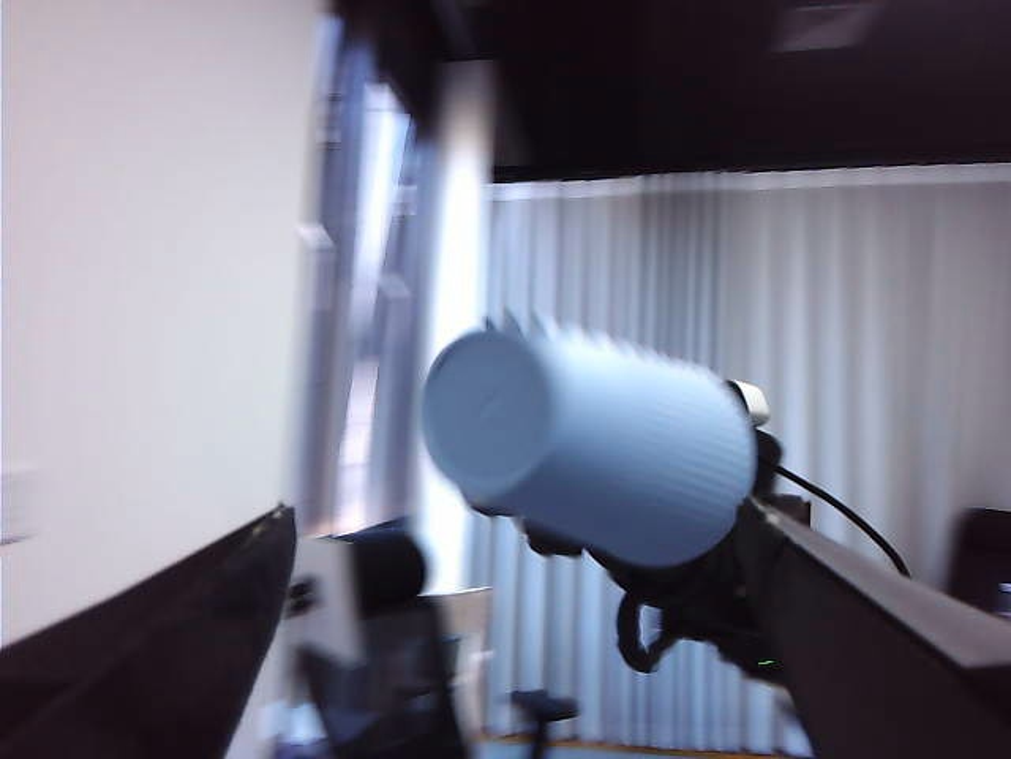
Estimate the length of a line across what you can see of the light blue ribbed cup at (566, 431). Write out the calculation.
Real size: about 12.1 cm
Edge pixels: (425, 385), (747, 492)
Apparent size = sqrt((747 - 425)^2 + (492 - 385)^2) = 339 px
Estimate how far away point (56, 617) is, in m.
1.028
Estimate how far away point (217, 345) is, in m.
1.334
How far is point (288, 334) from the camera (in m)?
1.596
